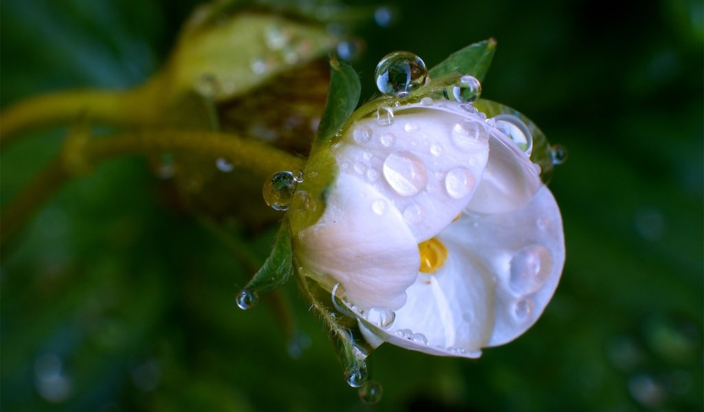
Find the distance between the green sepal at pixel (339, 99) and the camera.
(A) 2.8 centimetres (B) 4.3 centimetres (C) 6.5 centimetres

(C)

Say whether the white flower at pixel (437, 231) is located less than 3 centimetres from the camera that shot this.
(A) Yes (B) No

(B)

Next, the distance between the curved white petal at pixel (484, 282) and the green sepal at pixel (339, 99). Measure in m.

0.014 metres

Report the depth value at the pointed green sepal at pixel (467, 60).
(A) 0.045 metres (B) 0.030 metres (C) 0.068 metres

(C)

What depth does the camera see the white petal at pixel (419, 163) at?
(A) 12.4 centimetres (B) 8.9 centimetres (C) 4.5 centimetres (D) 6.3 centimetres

(D)

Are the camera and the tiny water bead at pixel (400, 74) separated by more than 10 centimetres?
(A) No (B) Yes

(A)

